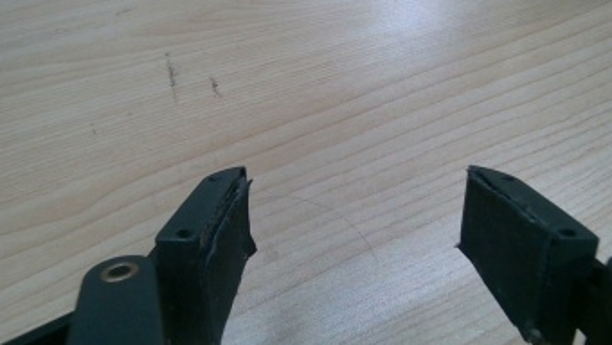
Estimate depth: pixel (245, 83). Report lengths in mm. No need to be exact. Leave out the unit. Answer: 208
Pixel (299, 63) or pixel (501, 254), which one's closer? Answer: pixel (501, 254)
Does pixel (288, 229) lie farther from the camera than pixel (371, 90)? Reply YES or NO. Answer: NO.
